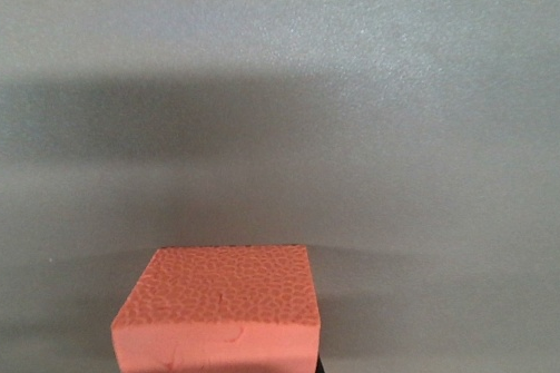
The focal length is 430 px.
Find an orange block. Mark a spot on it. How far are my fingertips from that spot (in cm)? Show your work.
Where the fingertips would meet: pixel (227, 372), depth ≈ 16.4 cm
Orange block: pixel (216, 325), depth ≈ 12.1 cm
Ahead = object depth − fingertip depth = 12.1 − 16.4 = -4.3 cm
Right of the fingertips ≈ 0.0 cm
Down from the fingertips ≈ -2.9 cm
Straight-line distance = √(ahead² + right² + down²) = √((-4.3)² + 0.0² + (-2.9)²) = 5.2 cm
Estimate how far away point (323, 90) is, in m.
0.159
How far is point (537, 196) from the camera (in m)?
0.169
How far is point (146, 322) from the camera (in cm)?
12.3
